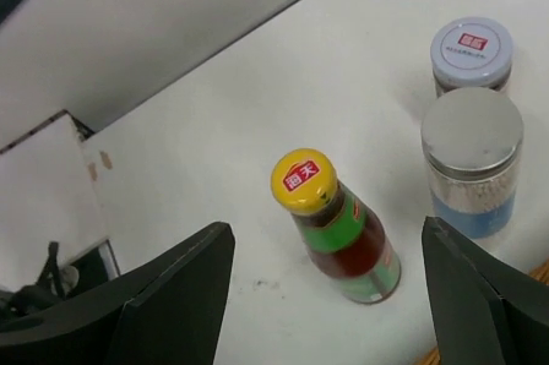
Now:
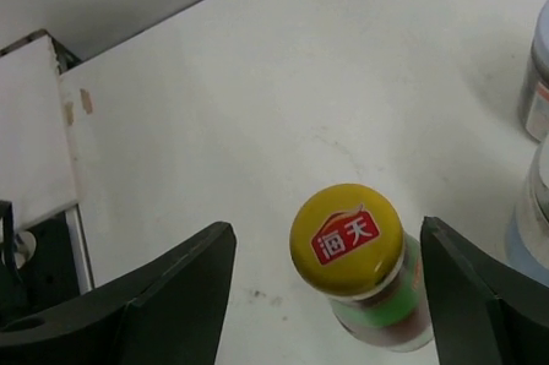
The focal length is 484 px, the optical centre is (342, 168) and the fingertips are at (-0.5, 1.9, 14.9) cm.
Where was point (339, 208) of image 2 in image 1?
[296, 161]
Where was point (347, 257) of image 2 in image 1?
[302, 186]
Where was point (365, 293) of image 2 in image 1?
[314, 210]
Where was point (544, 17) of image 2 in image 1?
[434, 47]
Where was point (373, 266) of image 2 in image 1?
[316, 190]
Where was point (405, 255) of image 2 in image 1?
[338, 189]
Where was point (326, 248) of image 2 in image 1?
[291, 183]
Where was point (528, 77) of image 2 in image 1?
[435, 90]
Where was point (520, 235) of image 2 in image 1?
[434, 192]
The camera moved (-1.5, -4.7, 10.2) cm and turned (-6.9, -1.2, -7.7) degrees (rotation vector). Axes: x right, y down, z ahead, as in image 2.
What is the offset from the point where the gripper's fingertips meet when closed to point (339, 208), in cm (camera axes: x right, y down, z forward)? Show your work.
Same point in image 1: (296, 161)
Lens distortion: small
Without the rotation = (296, 161) rotated by (6.9, 1.2, 7.7) degrees = (311, 97)
Shift in y = 97 - 208 = -111 px
Pixels from centre = 97 - 168 = -71 px
Depth = (focal length * move down - pixels from centre * move ahead) / shift = (484 * (-4.7) - (-71) * 10.2) / (-111) = (-2274.8 - (-724.2)) / (-111) = -1550.6 / (-111) = 14.0 cm
Right of the camera = (x - centre x) * depth / focal length = (339 - 342) * 14.0 / 484 = -0.1 cm
Down from the camera = (y - centre y) * depth / focal length = (208 - 168) * 14.0 / 484 = 1.2 cm
From the fingertips = (right, down, depth) - fingertips = (-0.1, 1.2, 14.0) - (-0.5, 1.9, 14.9) = (0.4, -0.7, -0.9) cm
If I closed now, would that point be between the fingertips? maybe
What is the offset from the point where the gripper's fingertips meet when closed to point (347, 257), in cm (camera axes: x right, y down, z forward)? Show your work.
Same point in image 1: (302, 186)
Lens distortion: small
Without the rotation = (302, 186) rotated by (6.9, 1.2, 7.7) degrees = (314, 123)
Shift in y = 123 - 257 = -134 px
Pixels from centre = 123 - 168 = -45 px
Depth = (focal length * move down - pixels from centre * move ahead) / shift = (484 * (-4.7) - (-45) * 10.2) / (-134) = (-2274.8 - (-459)) / (-134) = -1815.8 / (-134) = 13.6 cm
Right of the camera = (x - centre x) * depth / focal length = (347 - 342) * 13.6 / 484 = 0.1 cm
Down from the camera = (y - centre y) * depth / focal length = (257 - 168) * 13.6 / 484 = 2.5 cm
From the fingertips = (right, down, depth) - fingertips = (0.1, 2.5, 13.6) - (-0.5, 1.9, 14.9) = (0.6, 0.6, -1.3) cm
If I closed now, would that point be between the fingertips? yes
